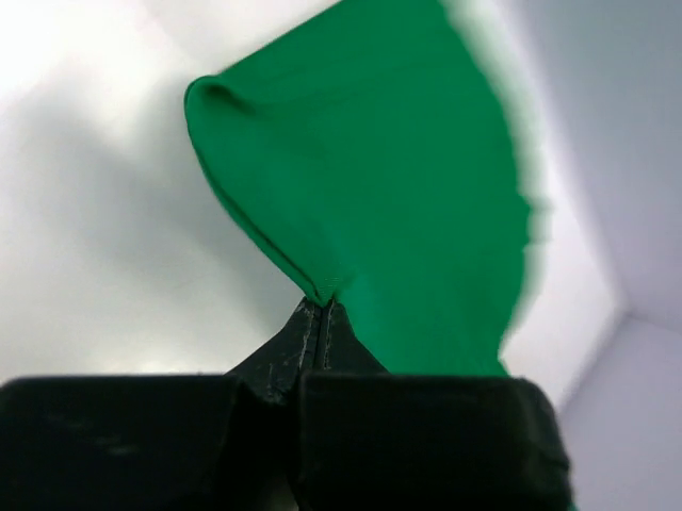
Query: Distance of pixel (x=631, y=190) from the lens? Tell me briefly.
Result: 22.0in or so.
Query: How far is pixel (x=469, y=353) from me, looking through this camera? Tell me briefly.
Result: That's 21.0in.
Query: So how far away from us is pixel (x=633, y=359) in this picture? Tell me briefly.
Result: 33.2in or so.
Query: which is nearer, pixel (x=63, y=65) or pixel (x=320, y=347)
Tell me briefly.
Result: Pixel (x=320, y=347) is nearer.
